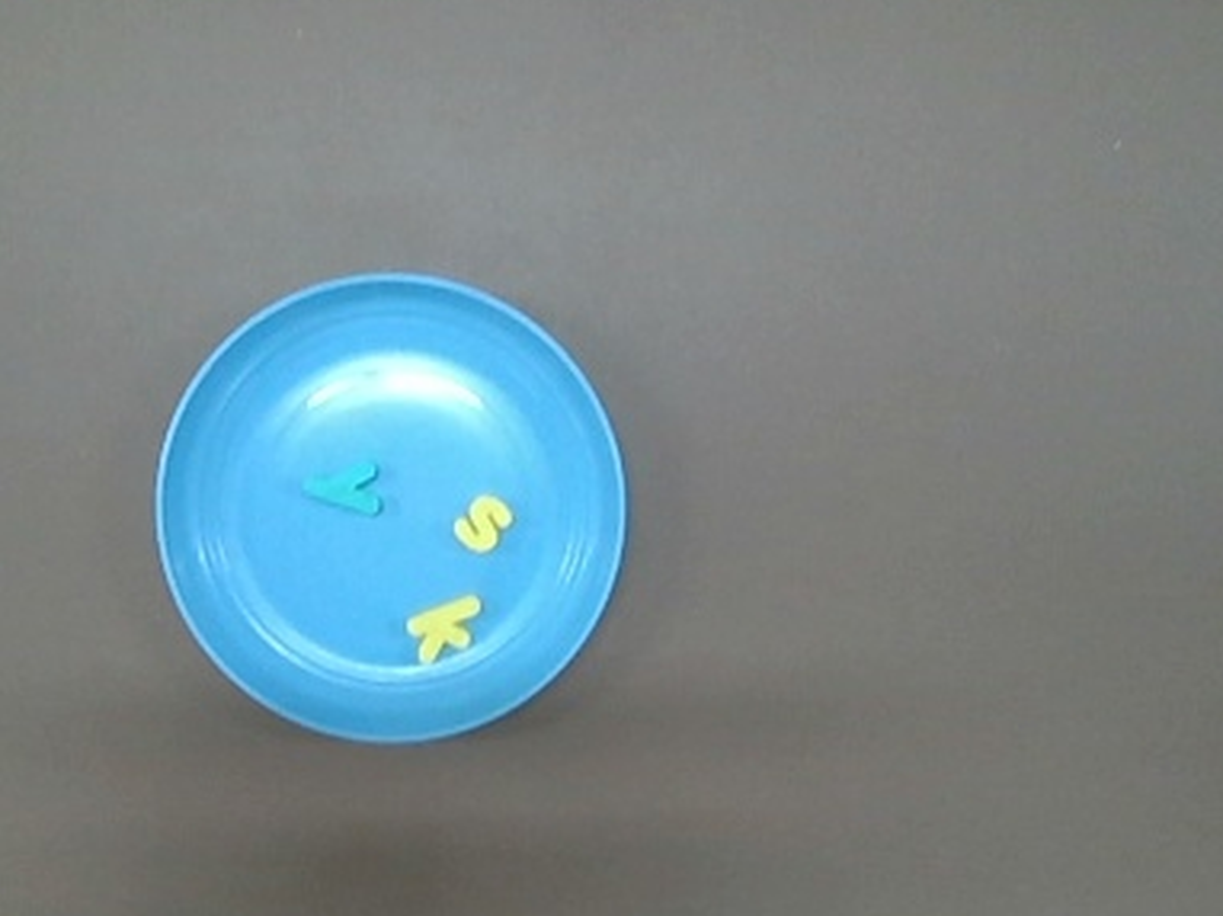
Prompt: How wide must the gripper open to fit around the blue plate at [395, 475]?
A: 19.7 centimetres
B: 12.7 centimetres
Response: A

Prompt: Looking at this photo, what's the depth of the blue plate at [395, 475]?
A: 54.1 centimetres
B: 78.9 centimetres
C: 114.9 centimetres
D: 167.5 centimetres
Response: A

